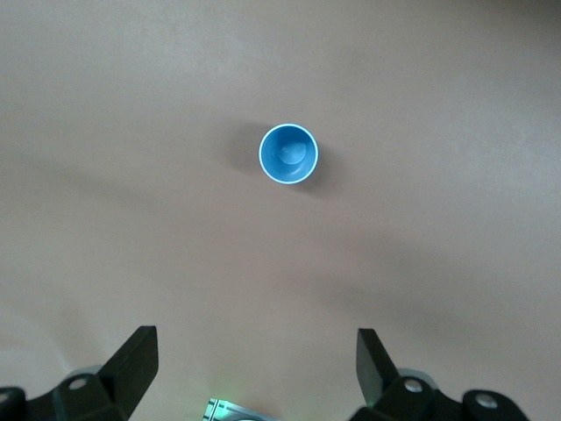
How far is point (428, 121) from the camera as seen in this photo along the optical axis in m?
0.523

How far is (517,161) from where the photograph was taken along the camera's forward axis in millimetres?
528

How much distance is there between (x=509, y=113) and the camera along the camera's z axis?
1.680 feet

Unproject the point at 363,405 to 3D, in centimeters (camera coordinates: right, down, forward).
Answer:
(15.8, 37.9, 65.9)

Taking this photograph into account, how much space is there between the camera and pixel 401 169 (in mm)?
545

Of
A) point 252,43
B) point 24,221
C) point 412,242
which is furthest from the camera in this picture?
point 24,221

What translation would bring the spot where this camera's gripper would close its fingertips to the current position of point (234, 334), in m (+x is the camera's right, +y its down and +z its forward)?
(-0.081, 0.173, 0.477)

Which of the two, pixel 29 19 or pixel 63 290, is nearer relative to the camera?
pixel 29 19

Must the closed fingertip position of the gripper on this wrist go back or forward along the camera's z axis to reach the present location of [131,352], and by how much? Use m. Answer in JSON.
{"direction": "back", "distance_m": 0.038}

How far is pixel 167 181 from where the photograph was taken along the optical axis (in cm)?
57.6

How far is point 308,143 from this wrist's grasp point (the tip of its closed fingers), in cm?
40.9

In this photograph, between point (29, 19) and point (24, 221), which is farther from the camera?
point (24, 221)

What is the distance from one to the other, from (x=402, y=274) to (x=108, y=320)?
0.561 metres

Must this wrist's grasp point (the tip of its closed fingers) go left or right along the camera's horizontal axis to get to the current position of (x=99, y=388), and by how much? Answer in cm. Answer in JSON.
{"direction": "left", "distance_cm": 4.8}

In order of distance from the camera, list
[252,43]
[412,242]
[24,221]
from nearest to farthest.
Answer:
1. [252,43]
2. [412,242]
3. [24,221]

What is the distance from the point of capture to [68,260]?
2.057 ft

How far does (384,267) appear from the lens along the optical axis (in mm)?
587

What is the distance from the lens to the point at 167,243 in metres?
0.605

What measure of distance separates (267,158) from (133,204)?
10.44 inches

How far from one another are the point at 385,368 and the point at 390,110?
0.478 m

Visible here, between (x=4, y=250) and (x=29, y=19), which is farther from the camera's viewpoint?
(x=4, y=250)

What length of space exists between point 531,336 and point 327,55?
0.598 m

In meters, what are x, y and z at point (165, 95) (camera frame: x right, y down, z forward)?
(-0.189, -0.187, 0.542)

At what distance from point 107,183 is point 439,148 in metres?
0.556

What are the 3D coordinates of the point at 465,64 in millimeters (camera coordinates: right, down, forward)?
(271, -219, 500)

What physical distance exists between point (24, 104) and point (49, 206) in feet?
0.574

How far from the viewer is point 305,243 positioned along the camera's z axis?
587 millimetres
